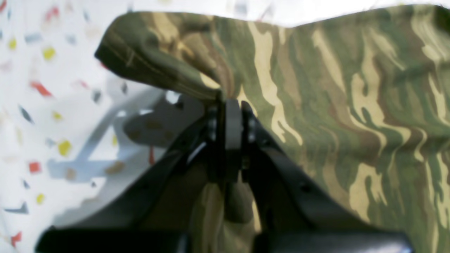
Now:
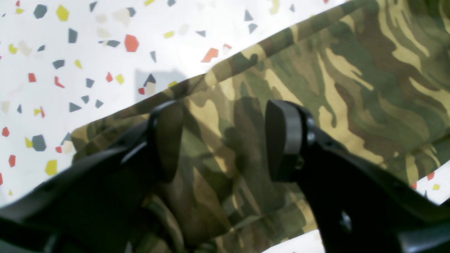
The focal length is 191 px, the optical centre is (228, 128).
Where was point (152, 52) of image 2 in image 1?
out of view
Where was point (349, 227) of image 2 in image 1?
on the gripper
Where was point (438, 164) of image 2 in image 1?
out of view
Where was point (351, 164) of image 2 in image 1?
on the gripper
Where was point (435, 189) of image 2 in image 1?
out of view
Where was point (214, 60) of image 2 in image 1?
out of view
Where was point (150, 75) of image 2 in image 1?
out of view
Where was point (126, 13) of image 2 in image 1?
out of view
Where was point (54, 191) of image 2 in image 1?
on the gripper
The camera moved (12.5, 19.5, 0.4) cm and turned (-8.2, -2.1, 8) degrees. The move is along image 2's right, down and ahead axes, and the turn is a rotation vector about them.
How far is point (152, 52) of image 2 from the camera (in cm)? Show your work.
Match in image 1: out of view, so can't triangulate
Depth by eye ≈ 15.5 cm
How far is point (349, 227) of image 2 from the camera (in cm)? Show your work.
Match in image 1: it moves with the camera, so can't triangulate
Depth by eye ≈ 6.3 cm
